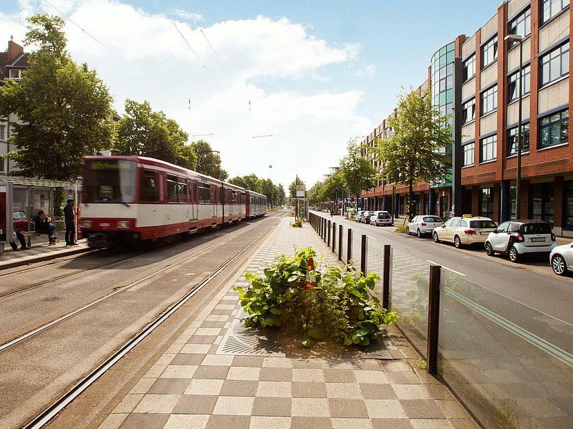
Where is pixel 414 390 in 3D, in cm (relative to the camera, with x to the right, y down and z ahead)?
(113, 155, 367)

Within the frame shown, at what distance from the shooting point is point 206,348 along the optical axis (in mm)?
4711

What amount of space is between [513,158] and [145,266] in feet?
78.2

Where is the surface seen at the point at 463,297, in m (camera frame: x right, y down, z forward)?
(1.47, 0.69, 3.41)

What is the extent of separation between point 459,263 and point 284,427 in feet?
40.0

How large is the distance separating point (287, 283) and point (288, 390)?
169 cm

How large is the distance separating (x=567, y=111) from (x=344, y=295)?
21447 millimetres

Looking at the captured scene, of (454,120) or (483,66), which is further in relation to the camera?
(483,66)

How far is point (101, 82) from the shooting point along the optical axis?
26.5m

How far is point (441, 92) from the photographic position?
3890 centimetres

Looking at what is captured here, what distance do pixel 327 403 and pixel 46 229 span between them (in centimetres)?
1687

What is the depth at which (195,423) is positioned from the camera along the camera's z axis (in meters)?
3.06

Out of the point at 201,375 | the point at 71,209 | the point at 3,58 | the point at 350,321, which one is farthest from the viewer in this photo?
the point at 3,58

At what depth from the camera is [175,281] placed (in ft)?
30.5

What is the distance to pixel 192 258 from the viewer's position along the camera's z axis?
43.4 ft

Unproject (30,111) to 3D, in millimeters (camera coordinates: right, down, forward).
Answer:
(-15862, -6423, 25013)

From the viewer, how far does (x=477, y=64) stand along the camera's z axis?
31.3m

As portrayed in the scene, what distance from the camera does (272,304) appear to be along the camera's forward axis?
17.2 feet

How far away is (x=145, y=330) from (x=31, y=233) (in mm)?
16398

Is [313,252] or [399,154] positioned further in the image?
[399,154]

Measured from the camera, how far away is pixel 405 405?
11.1ft

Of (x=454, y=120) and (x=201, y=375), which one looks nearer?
(x=201, y=375)

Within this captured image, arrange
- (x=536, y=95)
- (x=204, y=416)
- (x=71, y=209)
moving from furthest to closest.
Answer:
(x=536, y=95) > (x=71, y=209) > (x=204, y=416)
